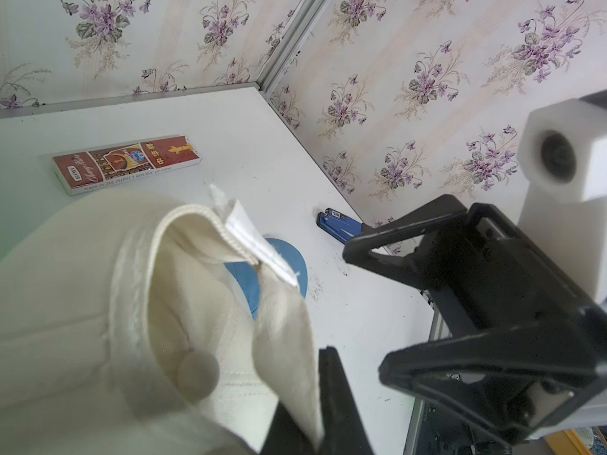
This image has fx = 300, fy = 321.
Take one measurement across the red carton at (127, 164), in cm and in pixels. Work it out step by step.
Physical size ≈ 5.5 cm
Edges: (123, 143), (131, 179)
Size in the image = √((131 - 123)² + (179 - 143)²) = 37 px
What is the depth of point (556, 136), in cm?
12.3
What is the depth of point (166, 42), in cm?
51.6
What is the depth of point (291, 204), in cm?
61.6
